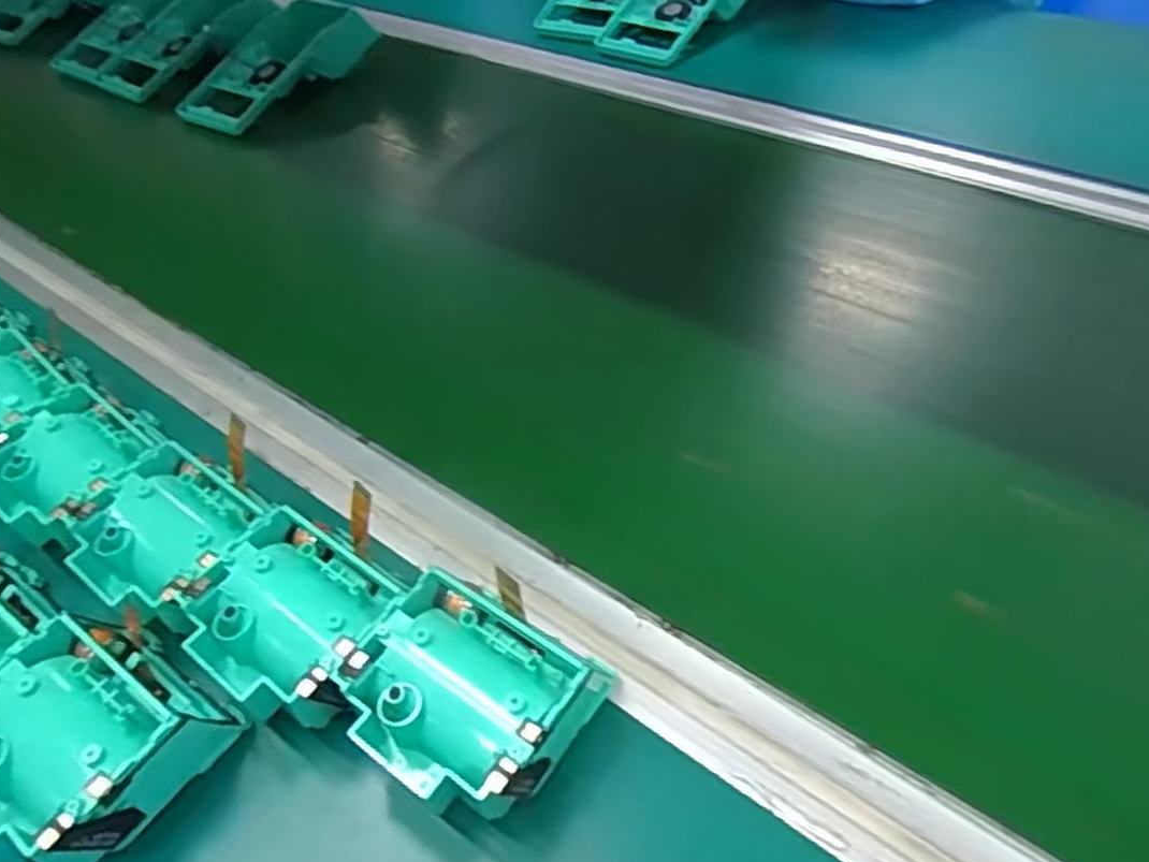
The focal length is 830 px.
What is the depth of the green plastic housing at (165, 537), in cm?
36.0
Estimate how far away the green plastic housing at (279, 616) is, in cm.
33.0
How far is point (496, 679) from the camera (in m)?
0.281
